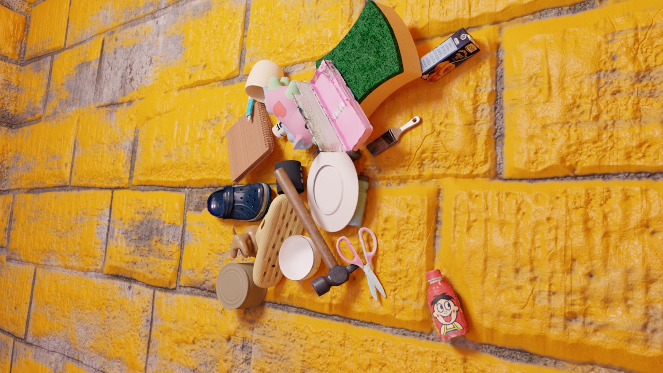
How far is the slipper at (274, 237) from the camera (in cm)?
124.5
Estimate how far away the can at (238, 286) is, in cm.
130.3
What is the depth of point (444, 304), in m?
0.94
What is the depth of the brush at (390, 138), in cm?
111.9
